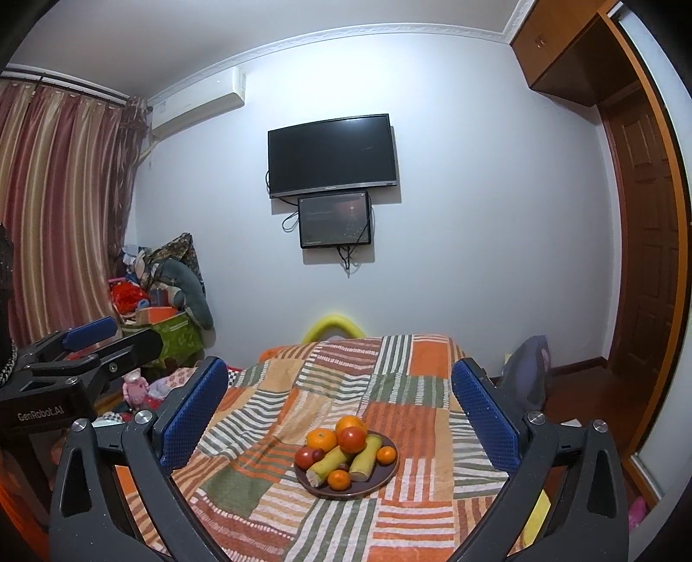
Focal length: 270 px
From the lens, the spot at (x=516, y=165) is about 123.6 centimeters away.
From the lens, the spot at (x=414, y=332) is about 152.6 centimeters away.
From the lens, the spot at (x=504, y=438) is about 6.4 centimeters away.
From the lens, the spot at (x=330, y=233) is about 143.3 centimeters away.
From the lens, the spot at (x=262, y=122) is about 146.6 centimeters away.
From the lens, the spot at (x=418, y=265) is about 145.8 centimeters away.
